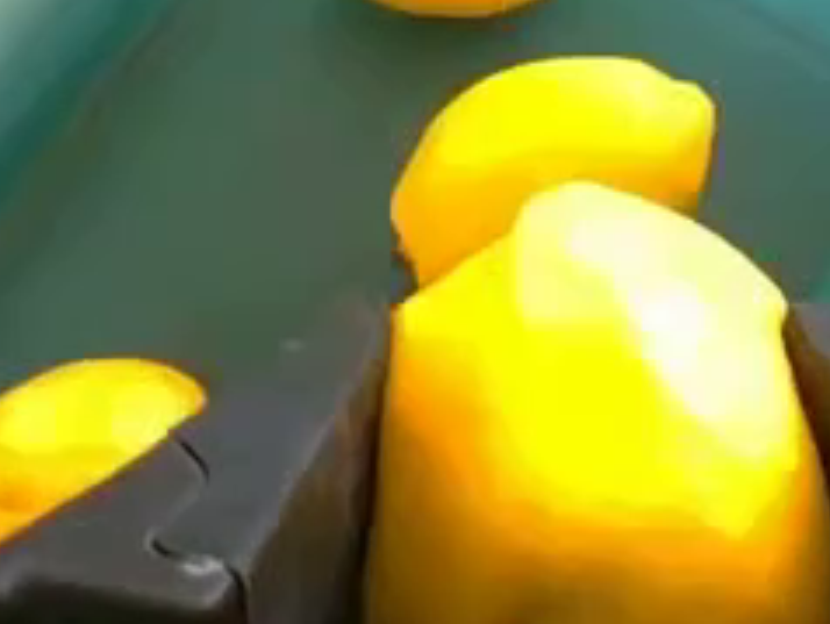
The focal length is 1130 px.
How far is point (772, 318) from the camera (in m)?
0.097
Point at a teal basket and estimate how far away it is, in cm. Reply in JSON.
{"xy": [85, 183], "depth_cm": 26.6}
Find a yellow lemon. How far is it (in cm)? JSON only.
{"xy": [598, 601], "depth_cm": 7.7}
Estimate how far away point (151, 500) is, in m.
0.067
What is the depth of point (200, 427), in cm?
7.7
